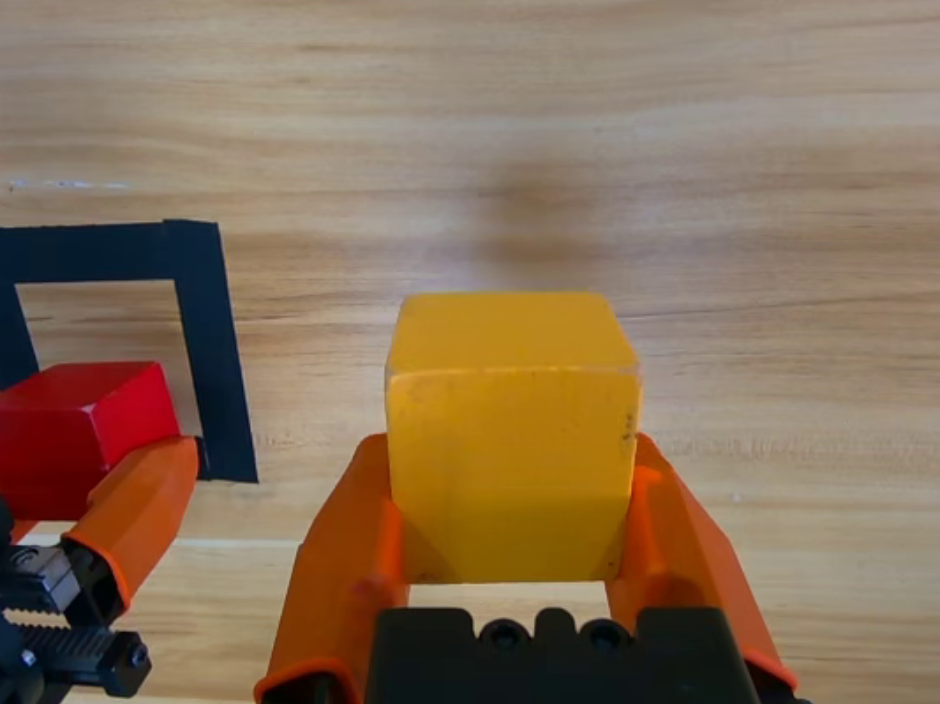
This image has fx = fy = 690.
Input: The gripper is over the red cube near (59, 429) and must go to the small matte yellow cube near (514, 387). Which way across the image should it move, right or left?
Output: right
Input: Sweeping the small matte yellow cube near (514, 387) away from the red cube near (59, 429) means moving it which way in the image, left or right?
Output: right
